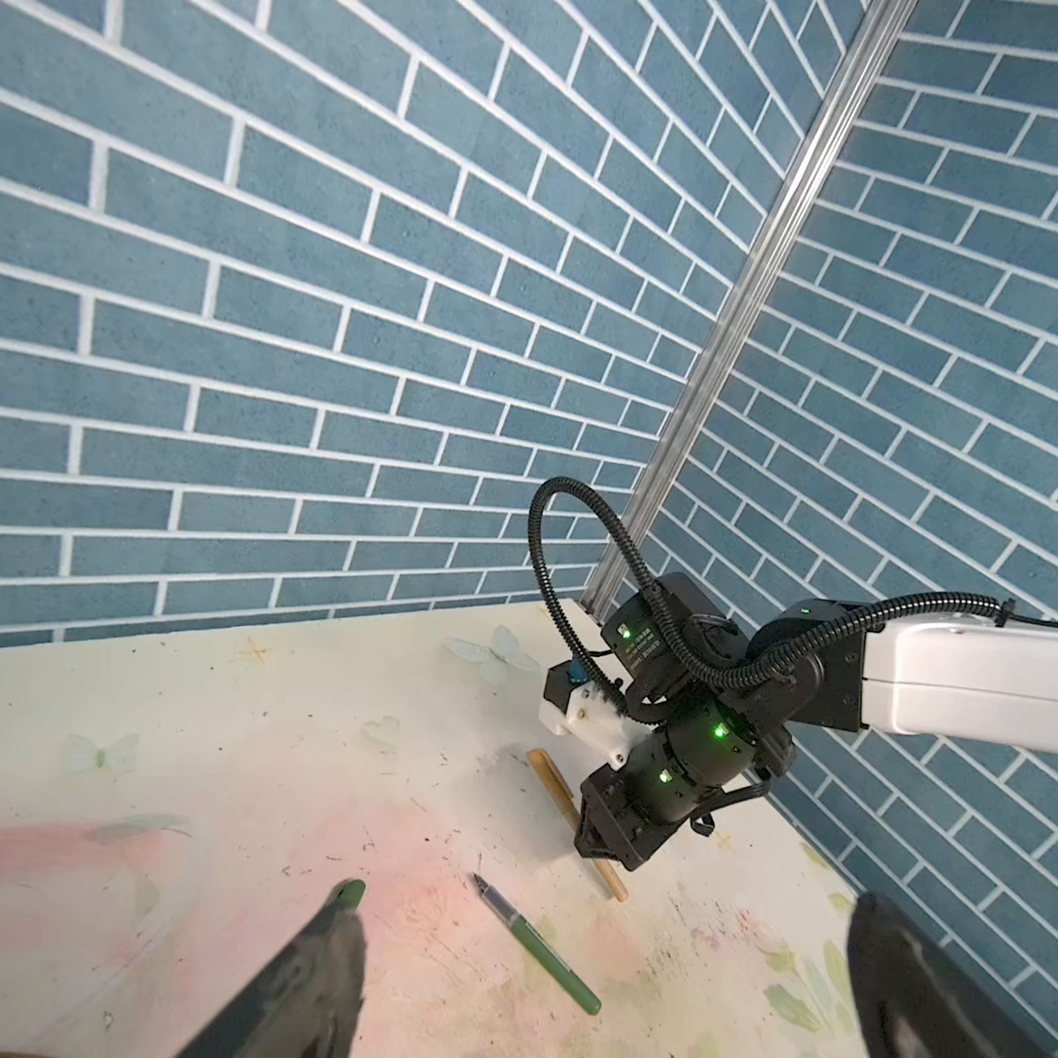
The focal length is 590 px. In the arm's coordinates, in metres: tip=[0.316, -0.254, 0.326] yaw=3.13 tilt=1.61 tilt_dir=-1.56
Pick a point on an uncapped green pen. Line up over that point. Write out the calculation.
Uncapped green pen: at (539, 944)
Spot straight below the gripper: below the picture
Offset right in the picture ≈ 0.100 m
Offset up in the picture ≈ 0.231 m
Picture right, in the arm's axes = (cos(yaw), sin(yaw)) = (cos(3.13), sin(3.13)) = (-1.000, 0.012)
Picture up, in the arm's axes = (-sin(yaw), cos(yaw)) = (-0.012, -1.000)
Move = offset right × picture right + offset up × picture up = 0.100 × (-1.000, 0.012) + 0.231 × (-0.012, -1.000) = (-0.103, -0.230) m
Target = tip + move = (0.316, -0.254) + (-0.103, -0.230) = (0.213, -0.484) m
Length of the move = √((-0.103)² + (-0.230)²) = 0.252 m
Lined up before the move (within 0.02 m)? 0.252 ≥ 0.02, so no
